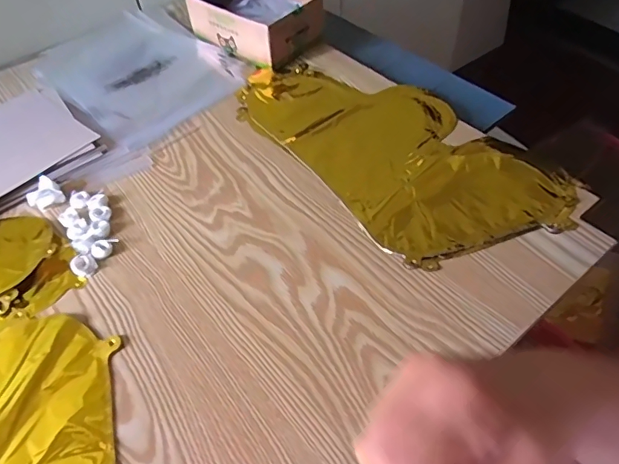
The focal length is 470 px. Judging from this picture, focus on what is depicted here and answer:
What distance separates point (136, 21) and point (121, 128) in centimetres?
28.5

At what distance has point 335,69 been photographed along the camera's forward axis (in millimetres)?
714

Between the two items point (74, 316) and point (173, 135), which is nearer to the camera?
point (74, 316)

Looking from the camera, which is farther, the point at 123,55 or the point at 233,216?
the point at 123,55

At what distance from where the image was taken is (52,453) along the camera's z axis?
37.7cm

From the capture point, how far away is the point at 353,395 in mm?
394

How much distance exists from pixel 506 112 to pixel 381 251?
35.5 cm

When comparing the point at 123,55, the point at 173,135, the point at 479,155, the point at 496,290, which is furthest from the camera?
the point at 123,55

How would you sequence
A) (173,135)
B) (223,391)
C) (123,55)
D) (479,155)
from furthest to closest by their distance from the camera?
(123,55) > (173,135) > (479,155) > (223,391)

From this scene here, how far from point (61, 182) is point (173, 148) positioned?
0.139 m

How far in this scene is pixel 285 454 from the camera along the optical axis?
36.7 cm

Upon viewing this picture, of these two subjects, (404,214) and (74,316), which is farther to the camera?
(404,214)

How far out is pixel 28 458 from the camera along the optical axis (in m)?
0.374

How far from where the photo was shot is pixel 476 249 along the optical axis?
19.18 inches

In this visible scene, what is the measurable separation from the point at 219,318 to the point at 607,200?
35.37 inches

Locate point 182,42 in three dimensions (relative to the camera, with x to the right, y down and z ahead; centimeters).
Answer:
(-20.4, -30.5, 75.9)

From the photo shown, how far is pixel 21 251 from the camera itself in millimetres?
506

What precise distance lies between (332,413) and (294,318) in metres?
0.095

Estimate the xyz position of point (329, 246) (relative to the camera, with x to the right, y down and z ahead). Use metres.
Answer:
(0.021, 0.015, 0.497)

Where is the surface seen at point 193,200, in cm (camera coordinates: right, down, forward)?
(-13.5, -3.6, 55.2)

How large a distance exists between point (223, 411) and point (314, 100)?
1.409ft

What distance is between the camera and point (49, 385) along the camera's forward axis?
41.3 centimetres

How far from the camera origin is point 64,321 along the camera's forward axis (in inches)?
17.81
